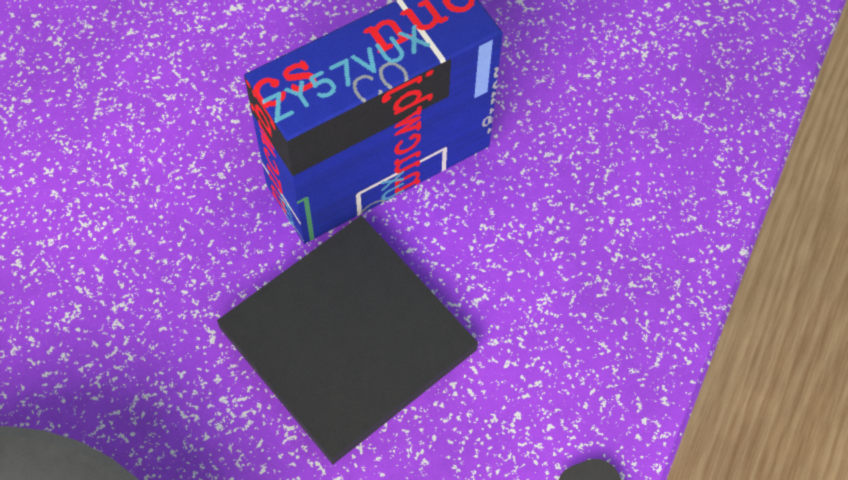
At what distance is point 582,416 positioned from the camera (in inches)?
17.15

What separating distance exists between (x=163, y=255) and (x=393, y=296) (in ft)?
0.28

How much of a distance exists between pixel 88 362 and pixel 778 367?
0.78 meters

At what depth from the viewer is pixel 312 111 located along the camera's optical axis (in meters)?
0.40

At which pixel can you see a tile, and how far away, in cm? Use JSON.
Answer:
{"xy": [347, 338], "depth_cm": 43.9}

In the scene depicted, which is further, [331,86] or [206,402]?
[206,402]

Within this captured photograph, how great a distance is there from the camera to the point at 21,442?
390mm

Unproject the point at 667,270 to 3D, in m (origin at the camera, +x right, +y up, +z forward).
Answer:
(0.088, -0.011, 0.460)

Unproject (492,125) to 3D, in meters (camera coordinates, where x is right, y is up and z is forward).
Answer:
(0.026, 0.044, 0.486)

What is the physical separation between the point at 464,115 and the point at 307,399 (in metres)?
0.11

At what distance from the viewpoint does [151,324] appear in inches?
17.65

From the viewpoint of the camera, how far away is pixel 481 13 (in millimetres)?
417

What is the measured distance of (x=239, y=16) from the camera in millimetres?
507

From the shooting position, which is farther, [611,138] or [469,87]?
[611,138]

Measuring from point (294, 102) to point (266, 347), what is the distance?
3.51 inches

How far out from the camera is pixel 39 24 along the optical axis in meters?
0.50

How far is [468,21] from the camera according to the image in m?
0.41
